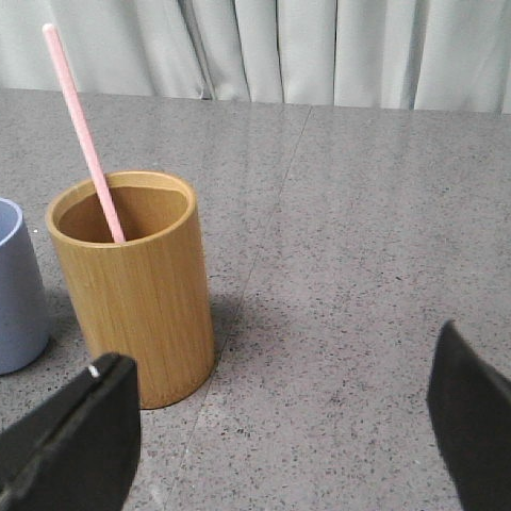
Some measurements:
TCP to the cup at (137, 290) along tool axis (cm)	16
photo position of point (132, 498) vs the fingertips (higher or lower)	lower
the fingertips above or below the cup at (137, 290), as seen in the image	below
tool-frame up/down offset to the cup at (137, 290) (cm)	down by 5
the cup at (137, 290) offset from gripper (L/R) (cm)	left by 8
